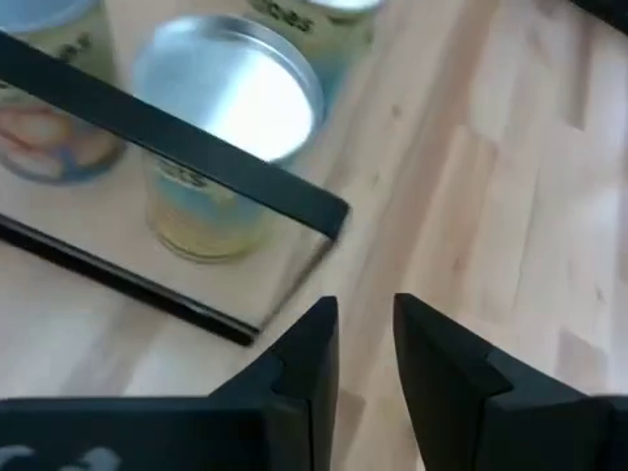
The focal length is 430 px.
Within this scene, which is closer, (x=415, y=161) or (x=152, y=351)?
(x=152, y=351)

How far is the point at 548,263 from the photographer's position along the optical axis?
1.142 ft

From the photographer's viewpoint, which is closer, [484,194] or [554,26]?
[484,194]

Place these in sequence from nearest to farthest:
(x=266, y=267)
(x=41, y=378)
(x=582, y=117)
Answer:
(x=41, y=378) < (x=266, y=267) < (x=582, y=117)

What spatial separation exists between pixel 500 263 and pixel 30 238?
32.3 cm

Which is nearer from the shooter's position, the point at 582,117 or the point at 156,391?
the point at 156,391

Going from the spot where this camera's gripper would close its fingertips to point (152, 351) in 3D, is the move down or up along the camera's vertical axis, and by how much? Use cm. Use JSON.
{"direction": "down", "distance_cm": 4.5}

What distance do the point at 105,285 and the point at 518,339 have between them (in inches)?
11.22

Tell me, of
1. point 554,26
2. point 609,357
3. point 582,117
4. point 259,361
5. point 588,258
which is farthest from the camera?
point 554,26

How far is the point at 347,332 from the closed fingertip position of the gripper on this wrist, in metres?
0.173

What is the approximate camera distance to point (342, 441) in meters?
0.247

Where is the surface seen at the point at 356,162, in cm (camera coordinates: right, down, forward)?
(3.4, -5.7, 33.6)

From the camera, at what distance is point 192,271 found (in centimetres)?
26.3

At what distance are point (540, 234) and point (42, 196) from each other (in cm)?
37.2

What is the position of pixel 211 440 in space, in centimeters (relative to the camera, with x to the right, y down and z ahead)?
(-0.9, 1.7, 3.6)

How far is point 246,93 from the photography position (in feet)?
0.530

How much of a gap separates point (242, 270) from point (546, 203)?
280 millimetres

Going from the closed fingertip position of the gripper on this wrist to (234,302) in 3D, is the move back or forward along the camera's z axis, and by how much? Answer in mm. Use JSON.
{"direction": "forward", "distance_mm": 155}

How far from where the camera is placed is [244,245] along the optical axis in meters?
0.266

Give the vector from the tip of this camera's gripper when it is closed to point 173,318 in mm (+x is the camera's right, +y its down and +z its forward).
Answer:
(-96, 29, 142)

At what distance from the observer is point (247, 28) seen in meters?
0.172

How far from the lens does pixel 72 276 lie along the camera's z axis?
0.245 metres

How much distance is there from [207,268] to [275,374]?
0.694ft

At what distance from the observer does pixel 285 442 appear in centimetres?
4.0

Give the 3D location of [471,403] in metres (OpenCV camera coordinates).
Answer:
(0.023, 0.024, 0.061)

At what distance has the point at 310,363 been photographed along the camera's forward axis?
6.8 cm

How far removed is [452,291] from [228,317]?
0.164m
